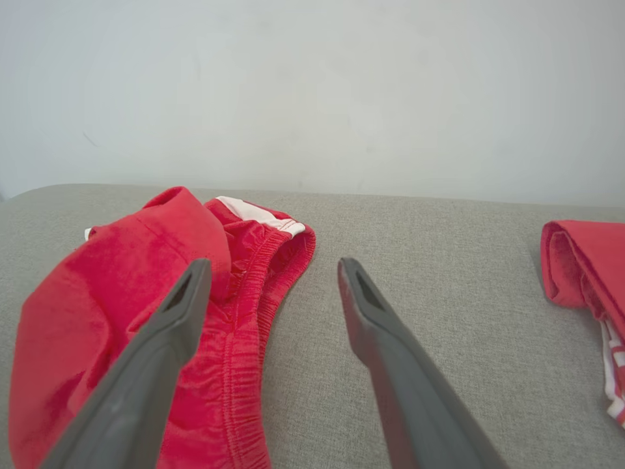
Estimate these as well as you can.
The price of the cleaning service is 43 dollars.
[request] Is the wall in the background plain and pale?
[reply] Yes, it is
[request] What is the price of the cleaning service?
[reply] 43 dollars
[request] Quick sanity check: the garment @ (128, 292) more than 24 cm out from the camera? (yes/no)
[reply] no
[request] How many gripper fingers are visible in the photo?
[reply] Two gripper fingers
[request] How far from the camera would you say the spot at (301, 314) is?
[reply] Roughly 22.9 cm from the viewpoint.
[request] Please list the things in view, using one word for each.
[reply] Fabric, gripper, wall, surface
